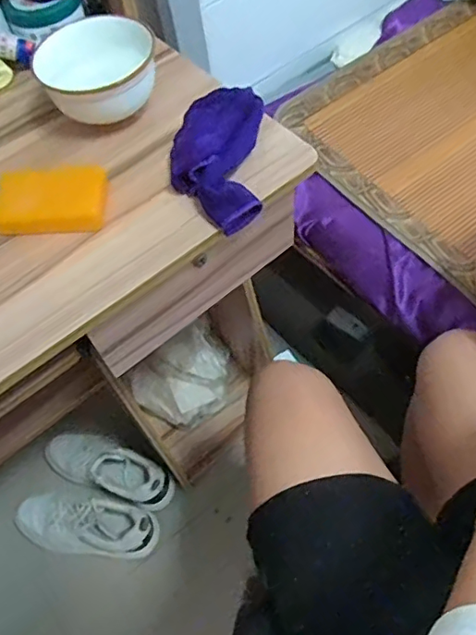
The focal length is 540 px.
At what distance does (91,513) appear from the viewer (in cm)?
104.2

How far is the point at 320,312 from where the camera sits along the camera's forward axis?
1302 mm

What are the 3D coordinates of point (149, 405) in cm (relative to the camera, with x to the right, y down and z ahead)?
(-18.3, 18.1, 111.4)

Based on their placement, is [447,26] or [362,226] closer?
[362,226]

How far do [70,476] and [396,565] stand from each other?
765mm

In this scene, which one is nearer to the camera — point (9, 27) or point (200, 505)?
point (9, 27)

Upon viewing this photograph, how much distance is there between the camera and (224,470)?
1.119 m

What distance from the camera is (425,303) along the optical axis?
2.628 ft

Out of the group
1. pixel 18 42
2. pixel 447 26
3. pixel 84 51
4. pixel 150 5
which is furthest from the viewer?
pixel 447 26

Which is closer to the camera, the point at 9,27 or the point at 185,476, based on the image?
the point at 9,27

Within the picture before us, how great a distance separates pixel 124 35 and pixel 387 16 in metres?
0.676

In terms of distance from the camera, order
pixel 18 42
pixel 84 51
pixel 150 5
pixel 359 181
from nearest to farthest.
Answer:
pixel 84 51 → pixel 18 42 → pixel 150 5 → pixel 359 181

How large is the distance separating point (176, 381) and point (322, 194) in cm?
46.5

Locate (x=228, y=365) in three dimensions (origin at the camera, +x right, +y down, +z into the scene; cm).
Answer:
(-2.0, 10.2, 114.6)

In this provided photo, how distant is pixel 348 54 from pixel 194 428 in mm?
794

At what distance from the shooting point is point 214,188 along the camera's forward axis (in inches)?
20.51

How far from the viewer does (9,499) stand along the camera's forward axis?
1.096 m

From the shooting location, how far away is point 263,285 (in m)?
1.307

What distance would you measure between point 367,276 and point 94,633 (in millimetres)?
834

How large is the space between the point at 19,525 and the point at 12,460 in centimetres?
13.1

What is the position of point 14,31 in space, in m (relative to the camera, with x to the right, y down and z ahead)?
(-0.272, -0.348, 0.656)

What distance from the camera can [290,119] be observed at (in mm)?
944

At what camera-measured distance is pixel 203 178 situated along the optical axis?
521mm
